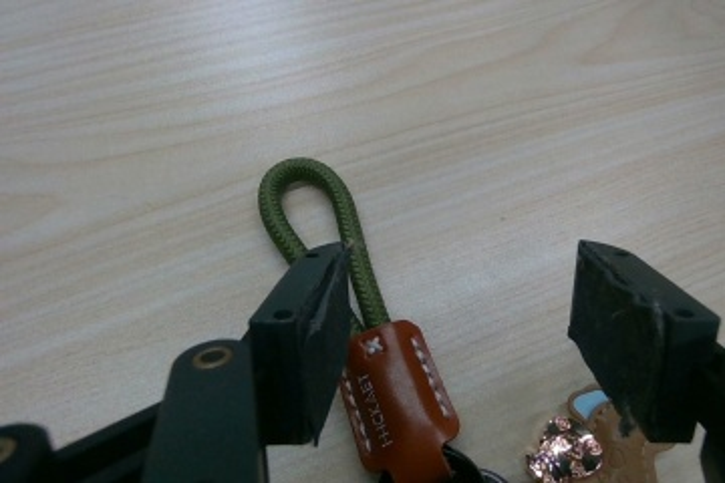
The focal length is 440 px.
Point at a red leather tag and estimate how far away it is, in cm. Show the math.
Position in the image: (403, 421)
Opposite edges: (352, 421), (446, 393)
Apparent size = sqrt((446 - 352)^2 + (421 - 393)^2) = 98 px
Physical size ≈ 2.5 cm
Depth = focal length * physical size / apparent size = 440 * 2.5 / 98 = 11.2 cm
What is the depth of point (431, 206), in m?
0.15
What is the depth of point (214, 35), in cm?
17.5
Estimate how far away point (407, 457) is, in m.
0.10
